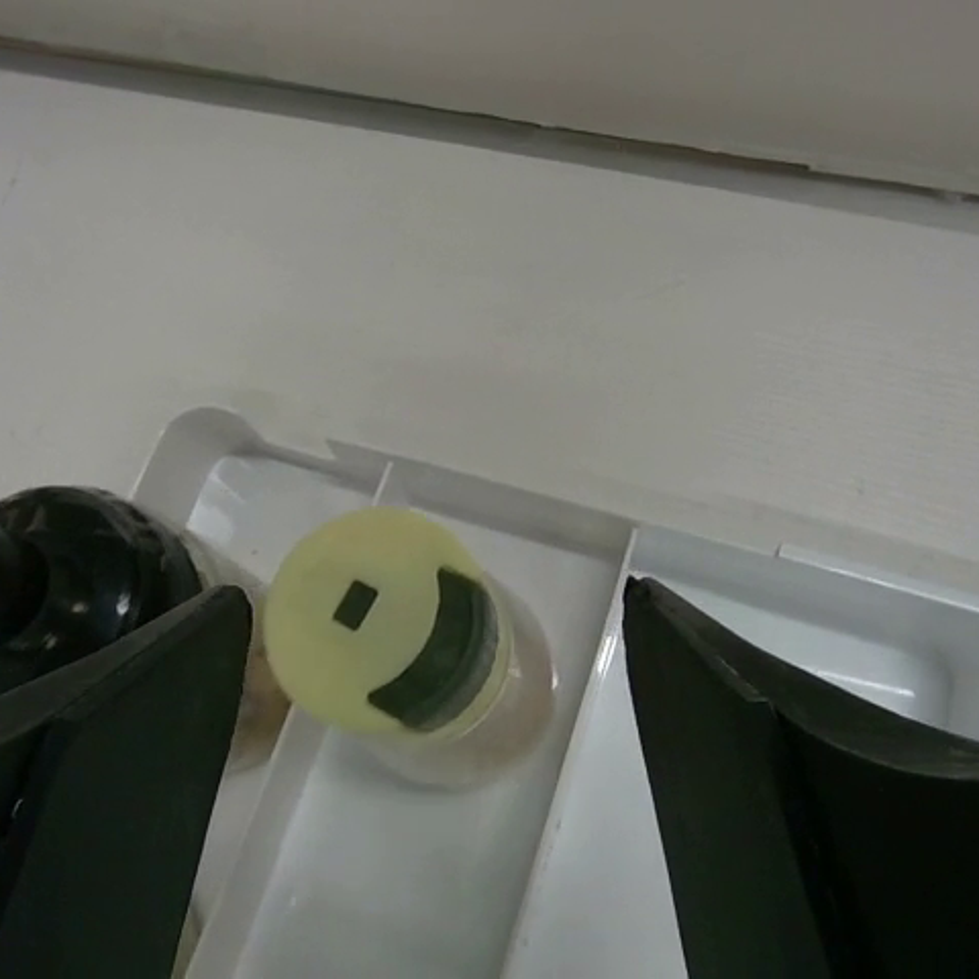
[request] For the pale-yellow-lidded bottle, what's the left/right correction for the gripper? Tell me briefly.
[reply] Probably 0.8 cm left.
[request] For the white three-compartment tray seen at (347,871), what's the left/right correction for the gripper? Tell me briefly.
[reply] Probably 3.0 cm left.
[request] the depth at the white three-compartment tray? Tell me briefly.
[reply] 24.3 cm, roughly.
